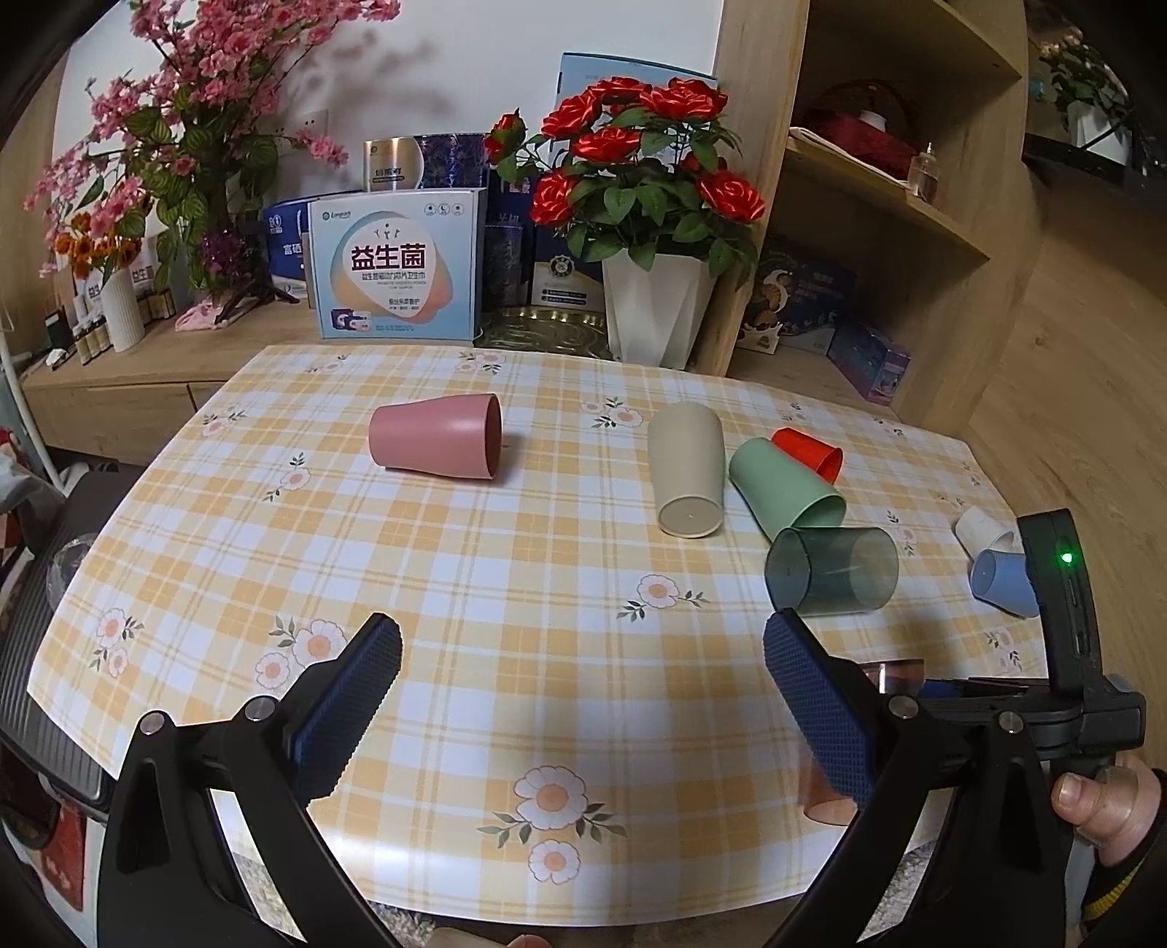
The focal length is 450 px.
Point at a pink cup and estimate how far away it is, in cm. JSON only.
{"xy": [437, 437], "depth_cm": 34.0}
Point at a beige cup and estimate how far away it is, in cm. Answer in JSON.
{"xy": [686, 467], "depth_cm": 34.6}
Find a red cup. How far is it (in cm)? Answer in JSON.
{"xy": [808, 451], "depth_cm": 39.4}
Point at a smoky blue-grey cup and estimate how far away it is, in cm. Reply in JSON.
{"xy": [831, 569], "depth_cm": 27.5}
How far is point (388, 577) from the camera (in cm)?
29.5
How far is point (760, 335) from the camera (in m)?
0.761
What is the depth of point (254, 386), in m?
0.460
